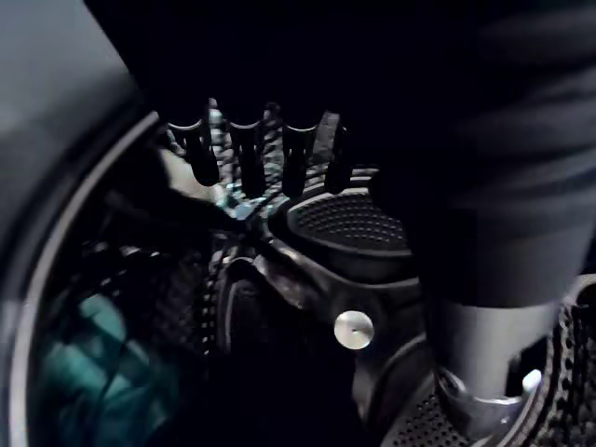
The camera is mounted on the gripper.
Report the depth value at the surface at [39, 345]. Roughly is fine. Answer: around 13 cm
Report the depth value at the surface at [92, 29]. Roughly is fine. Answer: around 13 cm
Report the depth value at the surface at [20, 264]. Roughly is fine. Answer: around 12 cm
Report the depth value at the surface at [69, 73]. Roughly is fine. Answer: around 13 cm
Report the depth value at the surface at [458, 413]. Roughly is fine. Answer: around 10 cm
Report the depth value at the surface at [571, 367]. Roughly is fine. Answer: around 37 cm
